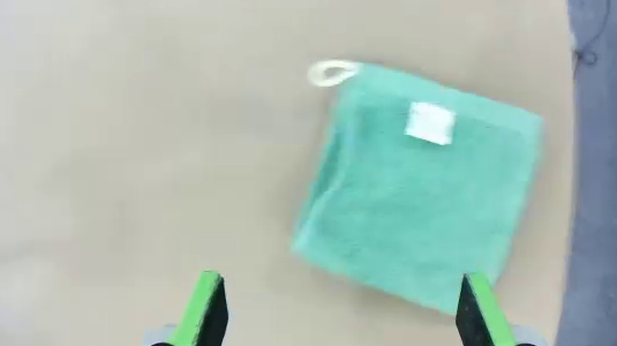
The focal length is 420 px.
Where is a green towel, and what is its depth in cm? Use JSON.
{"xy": [405, 213], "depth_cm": 31.7}
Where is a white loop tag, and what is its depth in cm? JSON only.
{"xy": [345, 68], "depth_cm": 35.7}
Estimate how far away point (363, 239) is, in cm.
30.7
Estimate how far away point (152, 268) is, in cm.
35.1
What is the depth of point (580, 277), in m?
1.208
